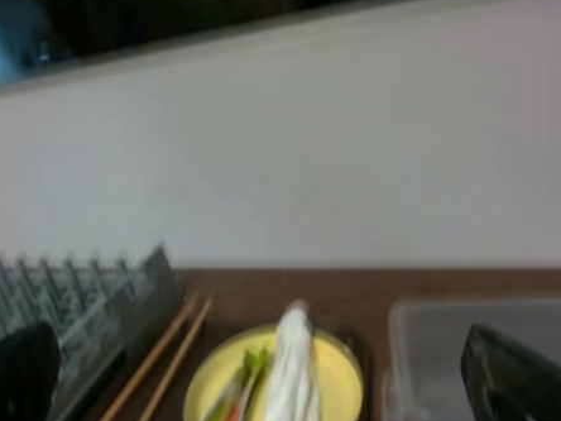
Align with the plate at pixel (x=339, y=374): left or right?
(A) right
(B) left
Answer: A
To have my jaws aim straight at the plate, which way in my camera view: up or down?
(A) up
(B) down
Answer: B
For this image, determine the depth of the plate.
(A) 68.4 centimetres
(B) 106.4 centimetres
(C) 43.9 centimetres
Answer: C
